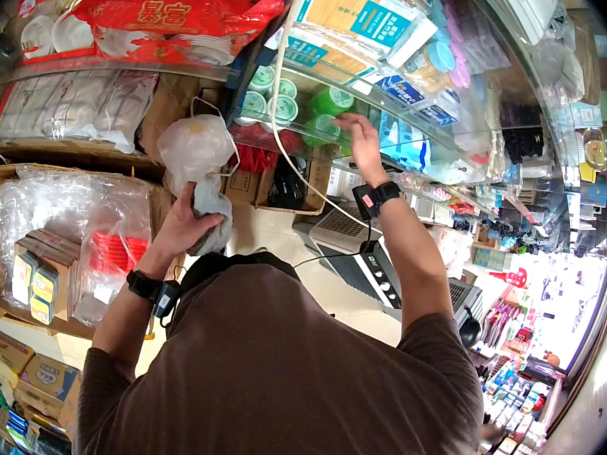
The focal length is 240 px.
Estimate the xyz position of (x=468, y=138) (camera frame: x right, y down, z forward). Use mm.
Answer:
(302, -162, 346)

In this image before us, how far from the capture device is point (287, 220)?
1534 mm

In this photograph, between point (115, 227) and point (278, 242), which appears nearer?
point (115, 227)

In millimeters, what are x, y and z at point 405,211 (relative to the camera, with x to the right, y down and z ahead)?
(195, -30, 434)

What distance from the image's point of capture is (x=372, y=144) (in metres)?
0.476

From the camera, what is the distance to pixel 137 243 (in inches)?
18.11

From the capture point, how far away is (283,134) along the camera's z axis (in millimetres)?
783

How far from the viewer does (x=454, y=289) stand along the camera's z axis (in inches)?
55.10

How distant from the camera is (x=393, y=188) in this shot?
18.41 inches

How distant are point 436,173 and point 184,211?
2.228 feet

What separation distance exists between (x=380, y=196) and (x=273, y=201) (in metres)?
0.659

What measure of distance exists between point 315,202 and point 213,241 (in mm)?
643

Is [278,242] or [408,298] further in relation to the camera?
[278,242]

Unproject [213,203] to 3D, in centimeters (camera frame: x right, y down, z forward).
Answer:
(-15.6, -4.2, 40.1)

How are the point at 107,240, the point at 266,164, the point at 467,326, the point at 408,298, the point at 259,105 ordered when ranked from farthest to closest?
the point at 467,326, the point at 266,164, the point at 259,105, the point at 107,240, the point at 408,298

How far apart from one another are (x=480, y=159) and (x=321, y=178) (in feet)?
2.285

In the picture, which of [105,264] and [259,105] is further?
[259,105]

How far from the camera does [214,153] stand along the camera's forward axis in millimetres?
541

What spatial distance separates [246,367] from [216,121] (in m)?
0.551

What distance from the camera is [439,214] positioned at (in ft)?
3.965

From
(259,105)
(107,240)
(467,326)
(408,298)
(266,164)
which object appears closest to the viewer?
(408,298)

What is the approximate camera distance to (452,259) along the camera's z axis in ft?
4.751

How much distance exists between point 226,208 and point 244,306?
0.597 ft
